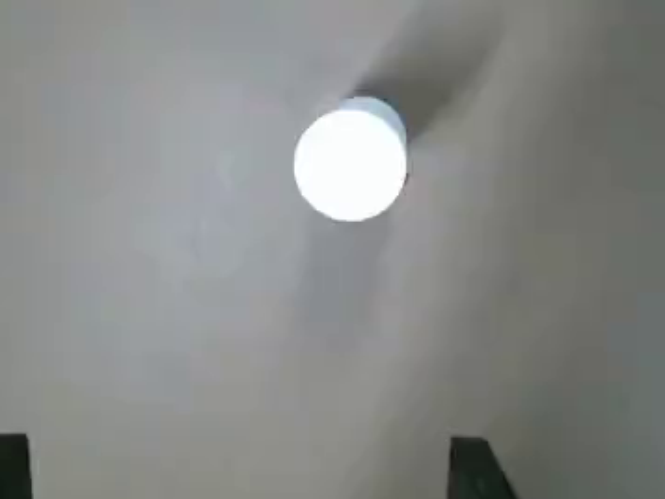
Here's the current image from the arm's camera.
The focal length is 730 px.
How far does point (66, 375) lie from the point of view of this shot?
About 63.3 centimetres

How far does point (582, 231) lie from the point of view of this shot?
About 55.8 centimetres

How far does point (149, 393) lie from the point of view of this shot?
About 62.9 centimetres

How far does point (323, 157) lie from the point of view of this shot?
About 38.5 centimetres

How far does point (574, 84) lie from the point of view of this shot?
About 53.1 centimetres

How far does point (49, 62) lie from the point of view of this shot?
About 56.1 centimetres

